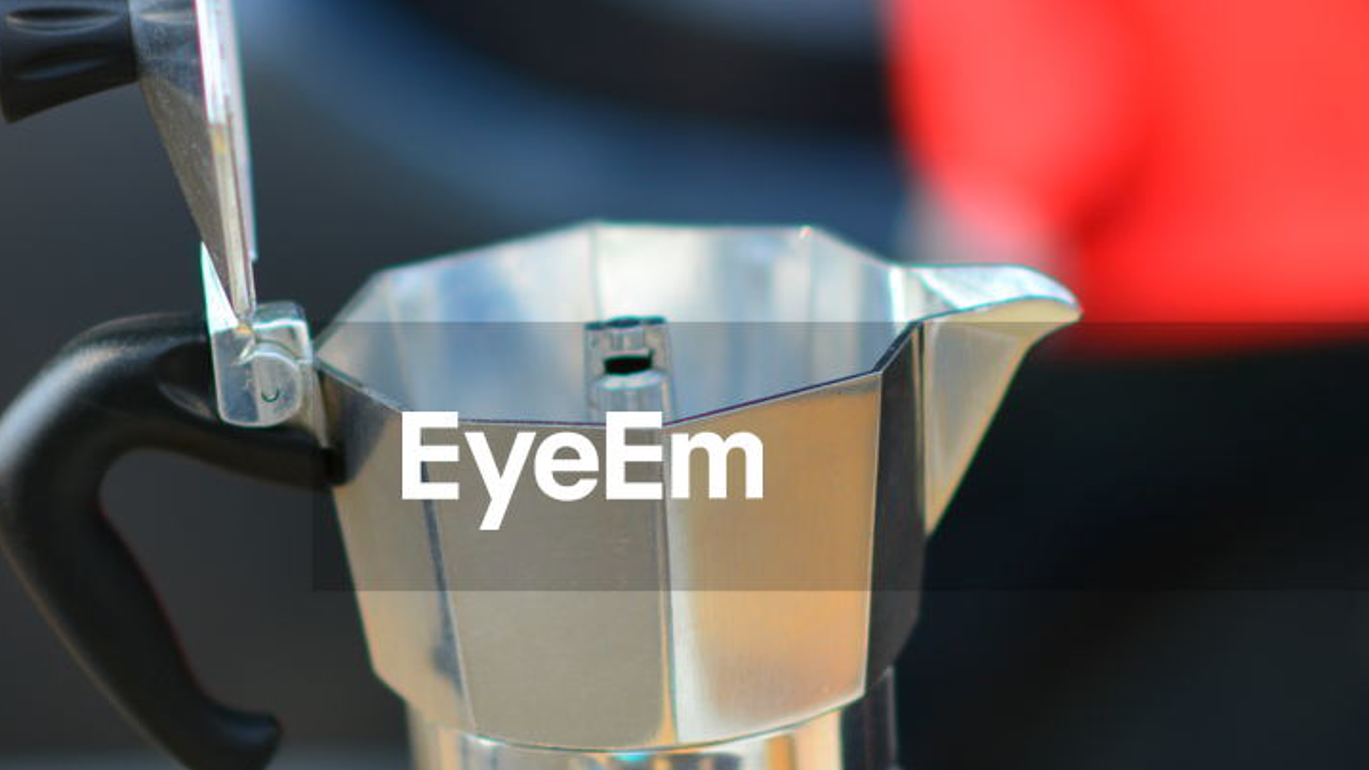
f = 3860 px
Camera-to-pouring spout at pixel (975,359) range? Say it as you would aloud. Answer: Five hundred fifty-six millimetres.
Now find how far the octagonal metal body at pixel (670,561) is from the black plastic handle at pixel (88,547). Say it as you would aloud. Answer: Eighty-five millimetres.
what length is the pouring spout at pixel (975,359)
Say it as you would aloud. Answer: Thirty-nine millimetres.
